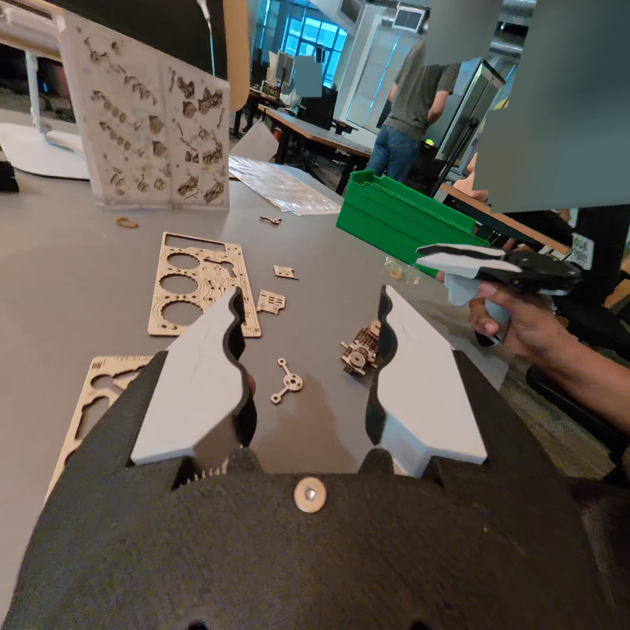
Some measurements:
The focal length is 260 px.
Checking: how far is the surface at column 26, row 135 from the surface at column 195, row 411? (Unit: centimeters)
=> 54.4 cm.
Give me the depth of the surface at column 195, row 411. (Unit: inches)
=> 2.8 in.
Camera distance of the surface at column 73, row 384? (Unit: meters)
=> 0.163 m.
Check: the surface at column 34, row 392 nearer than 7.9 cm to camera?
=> No.
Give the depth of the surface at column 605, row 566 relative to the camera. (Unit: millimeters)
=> 153 mm.
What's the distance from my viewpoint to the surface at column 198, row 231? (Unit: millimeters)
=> 346 mm.
